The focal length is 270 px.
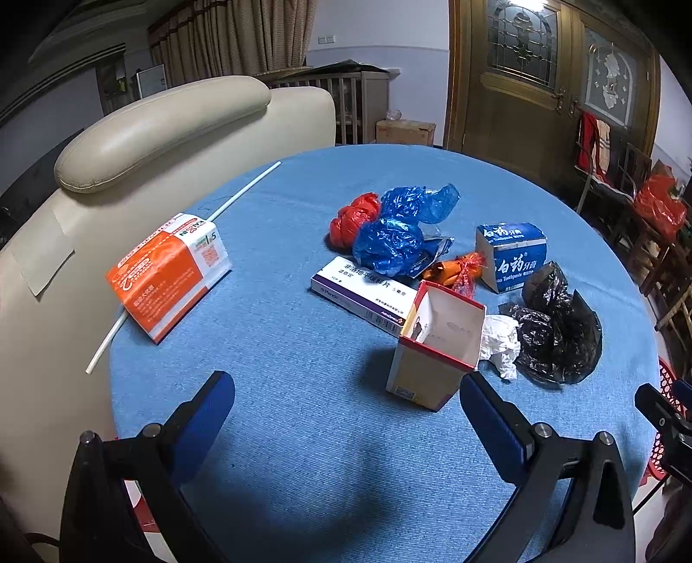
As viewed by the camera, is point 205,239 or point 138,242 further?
point 138,242

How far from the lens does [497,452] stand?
0.068 m

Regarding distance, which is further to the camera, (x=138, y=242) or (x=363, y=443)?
(x=138, y=242)

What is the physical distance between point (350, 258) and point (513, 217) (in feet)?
0.969

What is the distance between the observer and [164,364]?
207 millimetres

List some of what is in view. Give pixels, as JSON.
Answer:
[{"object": "open box", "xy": [432, 346]}]

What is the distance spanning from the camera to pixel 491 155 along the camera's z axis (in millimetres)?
1970

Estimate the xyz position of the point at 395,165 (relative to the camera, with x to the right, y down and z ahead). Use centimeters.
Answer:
(10.7, -27.3, 50.2)

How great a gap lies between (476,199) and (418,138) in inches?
69.37

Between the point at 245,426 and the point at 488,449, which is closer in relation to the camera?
the point at 488,449

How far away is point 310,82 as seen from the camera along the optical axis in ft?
4.953

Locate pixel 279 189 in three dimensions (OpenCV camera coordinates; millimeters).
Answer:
(-116, -192, 441)

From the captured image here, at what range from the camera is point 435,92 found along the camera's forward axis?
1738 millimetres

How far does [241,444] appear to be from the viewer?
163 millimetres

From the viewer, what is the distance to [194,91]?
0.323 metres

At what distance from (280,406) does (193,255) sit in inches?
6.52

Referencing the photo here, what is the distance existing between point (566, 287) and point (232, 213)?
0.458m

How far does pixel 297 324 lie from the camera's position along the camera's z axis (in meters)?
0.239
